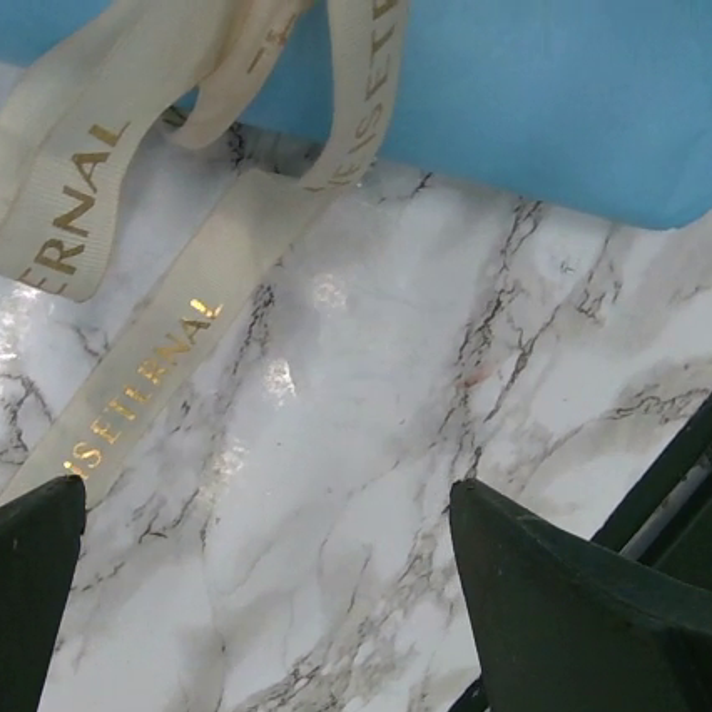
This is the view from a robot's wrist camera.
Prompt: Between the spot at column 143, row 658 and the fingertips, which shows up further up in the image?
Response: the fingertips

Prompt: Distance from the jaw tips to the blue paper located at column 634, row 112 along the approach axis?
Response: 89 millimeters

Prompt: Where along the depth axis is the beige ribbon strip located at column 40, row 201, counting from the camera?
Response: 130 millimeters

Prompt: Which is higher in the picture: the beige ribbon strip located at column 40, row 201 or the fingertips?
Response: the beige ribbon strip located at column 40, row 201

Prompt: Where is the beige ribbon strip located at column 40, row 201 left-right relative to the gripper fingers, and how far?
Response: left 44 millimeters

